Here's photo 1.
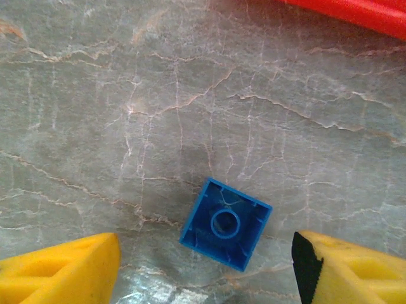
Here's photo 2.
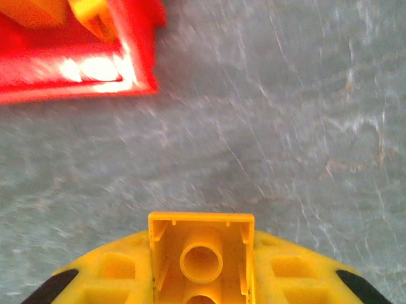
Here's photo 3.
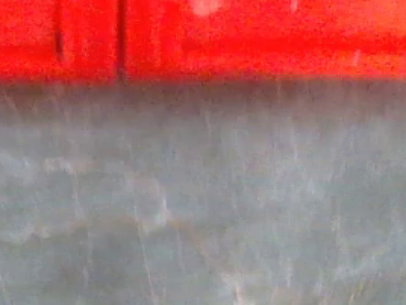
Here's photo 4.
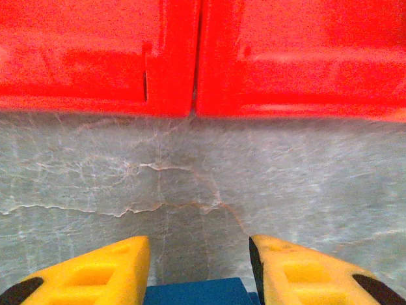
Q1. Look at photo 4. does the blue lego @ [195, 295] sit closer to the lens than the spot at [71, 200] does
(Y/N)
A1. Y

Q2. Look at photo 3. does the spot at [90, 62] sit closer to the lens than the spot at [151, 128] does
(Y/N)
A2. Y

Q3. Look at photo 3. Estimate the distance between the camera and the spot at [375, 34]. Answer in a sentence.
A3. Its depth is about 0.175 m.

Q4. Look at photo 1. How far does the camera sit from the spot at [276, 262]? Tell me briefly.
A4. Roughly 0.133 m from the viewpoint.

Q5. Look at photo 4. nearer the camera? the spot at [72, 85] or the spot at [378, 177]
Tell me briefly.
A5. Closer: the spot at [72, 85]

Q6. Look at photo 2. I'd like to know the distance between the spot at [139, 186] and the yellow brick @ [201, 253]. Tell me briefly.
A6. Just about 0.102 m.

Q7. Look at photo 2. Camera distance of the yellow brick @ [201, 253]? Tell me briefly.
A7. Close to 0.080 m.

